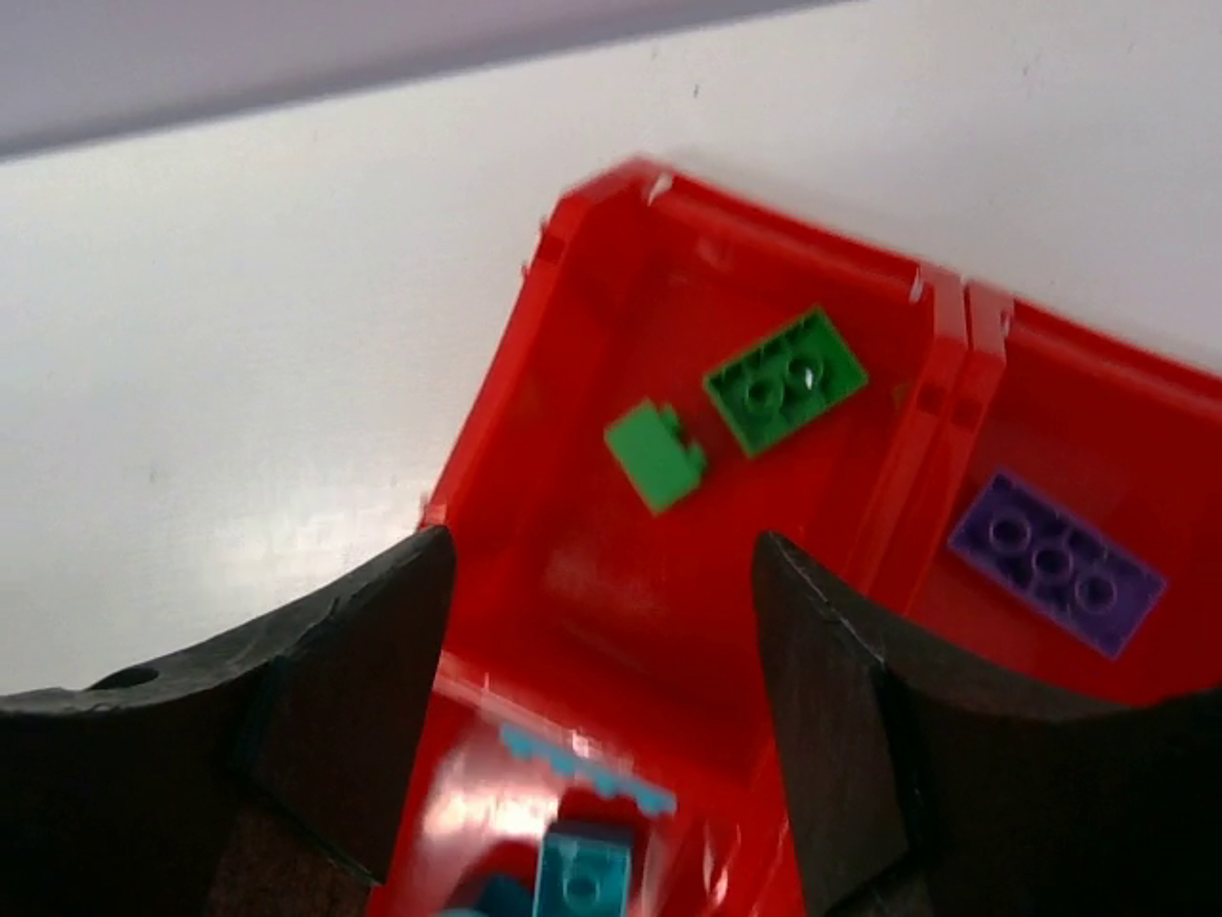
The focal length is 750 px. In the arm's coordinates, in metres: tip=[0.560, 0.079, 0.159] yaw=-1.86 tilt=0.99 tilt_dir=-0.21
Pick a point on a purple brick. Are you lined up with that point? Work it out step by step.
Purple brick: at (1056, 564)
Spot straight below the gripper: (660, 542)
Gap right in the image: about 0.130 m
Gap up in the image: about -0.007 m
Image right, in the arm's axes = (cos(yaw), sin(yaw)) = (cos(-1.86), sin(-1.86)) = (-0.285, -0.958)
Image up, in the arm's axes = (-sin(yaw), cos(yaw)) = (0.958, -0.285)
Move = gap right * image right + gap up * image up = 0.130 * (-0.285, -0.958) + (-0.007) * (0.958, -0.285) = (-0.044, -0.123) m
Goal = tip + move = (0.560, 0.079) + (-0.044, -0.123) = (0.516, -0.044) m
Distance to move = sqrt((-0.044)^2 + (-0.123)^2) = 0.131 m
Lined up (within 0.02 m)? 0.131 >= 0.02, so no
